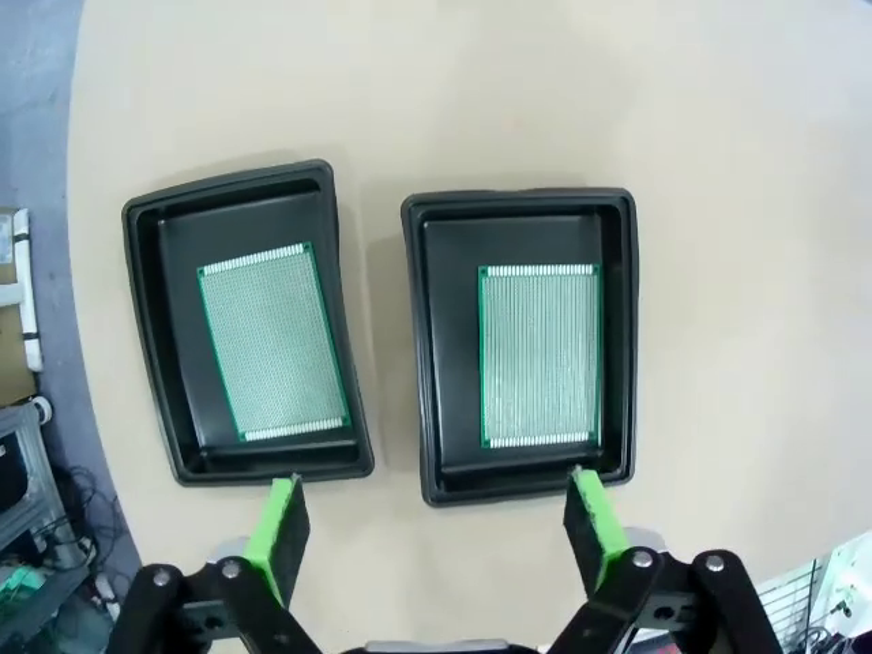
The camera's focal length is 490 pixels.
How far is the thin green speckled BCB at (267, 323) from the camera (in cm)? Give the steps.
Physical span ≈ 11.8 cm
Edge pixels: (252, 255), (293, 433)
Span in pixels = √((293 − 252)² + (433 − 255)²) = 183 px
Distance from the camera = focal length × physical span / span in pixels = 490 × 11.8 / 183 = 31.6 cm
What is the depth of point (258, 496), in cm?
32.0
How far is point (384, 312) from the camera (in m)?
0.303
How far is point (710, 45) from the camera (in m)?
0.284
